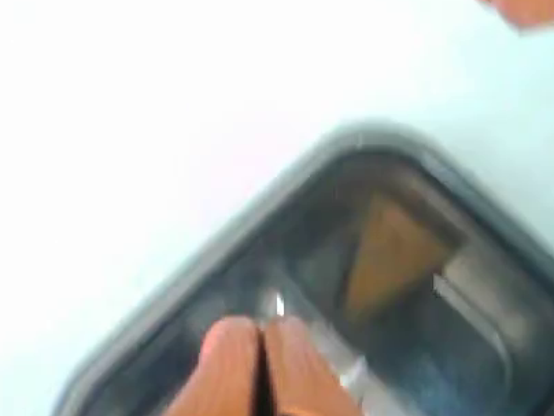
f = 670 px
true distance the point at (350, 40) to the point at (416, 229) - 0.139 m
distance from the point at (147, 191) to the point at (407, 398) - 0.172 m
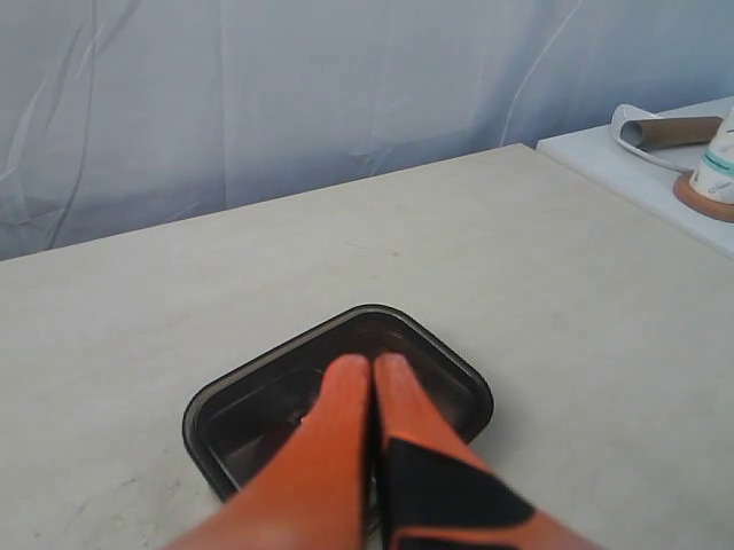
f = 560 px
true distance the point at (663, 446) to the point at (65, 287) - 0.602 m
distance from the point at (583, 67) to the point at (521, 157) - 0.226 m
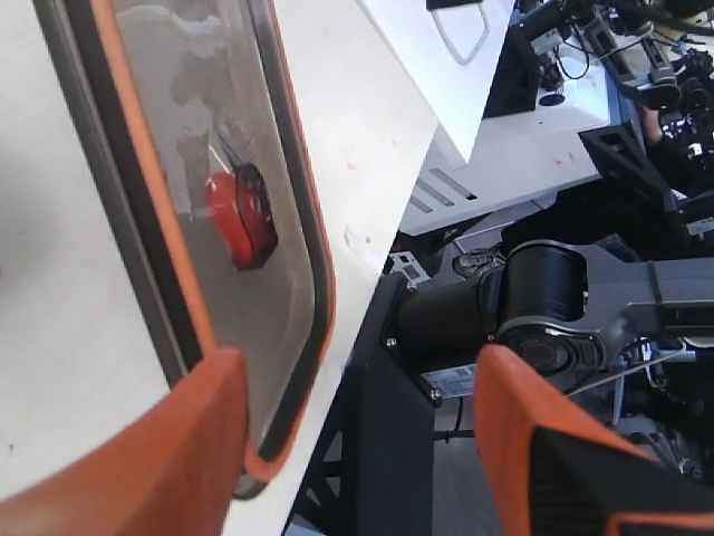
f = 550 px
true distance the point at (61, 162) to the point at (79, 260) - 0.059 m
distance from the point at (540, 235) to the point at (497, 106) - 0.719 m
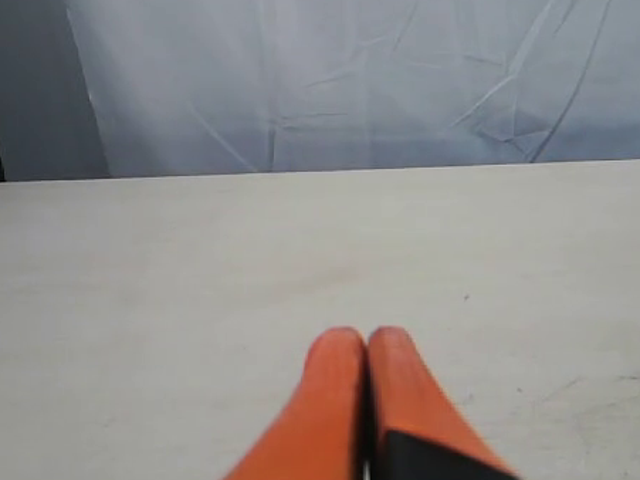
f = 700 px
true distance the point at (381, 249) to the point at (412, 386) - 0.459 m
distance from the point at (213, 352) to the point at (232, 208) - 0.208 m
